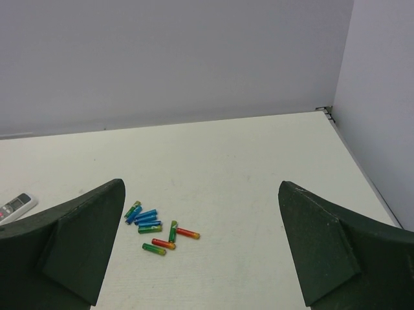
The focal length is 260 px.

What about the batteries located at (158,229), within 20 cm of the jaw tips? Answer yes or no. No
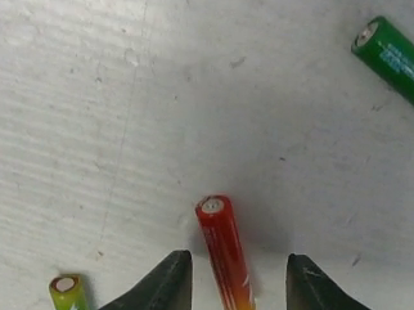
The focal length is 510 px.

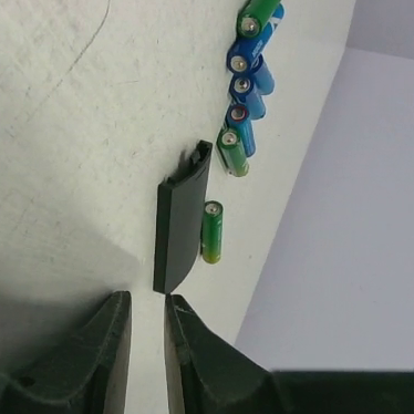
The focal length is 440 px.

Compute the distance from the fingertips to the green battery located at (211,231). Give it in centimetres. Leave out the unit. 8.0
